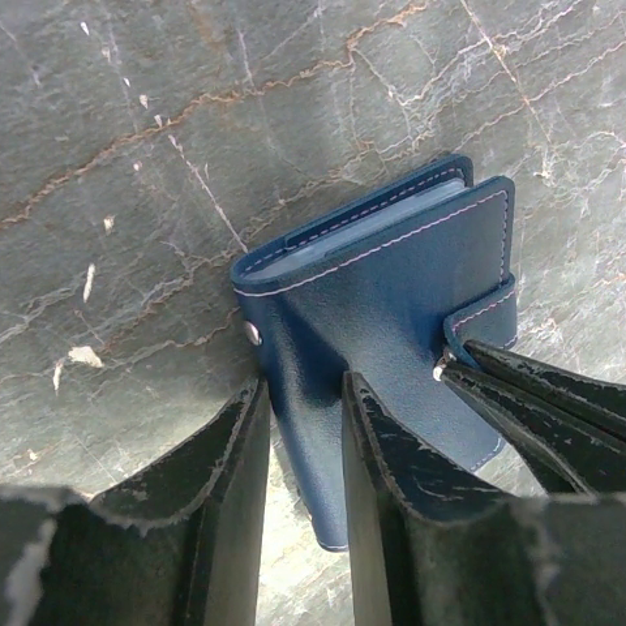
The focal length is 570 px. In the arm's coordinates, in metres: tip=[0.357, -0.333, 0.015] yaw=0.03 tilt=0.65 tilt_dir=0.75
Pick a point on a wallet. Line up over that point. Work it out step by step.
Wallet: at (368, 292)
Where the gripper would land: (302, 385)
Offset right in the picture ≈ 0.014 m
Offset up in the picture ≈ 0.028 m
Picture right, in the arm's axes = (cos(yaw), sin(yaw)) = (cos(0.03), sin(0.03)) = (1.000, 0.030)
Picture up, in the arm's axes = (-sin(yaw), cos(yaw)) = (-0.030, 1.000)
Move = offset right × picture right + offset up × picture up = 0.014 × (1.000, 0.030) + 0.028 × (-0.030, 1.000) = (0.013, 0.028) m
New position = tip + move = (0.357, -0.333) + (0.013, 0.028) = (0.370, -0.305) m
Distance to move = √(0.013² + 0.028²) = 0.031 m
Lined up to begin with (within 0.02 m)? 0.031 ≥ 0.02, so no
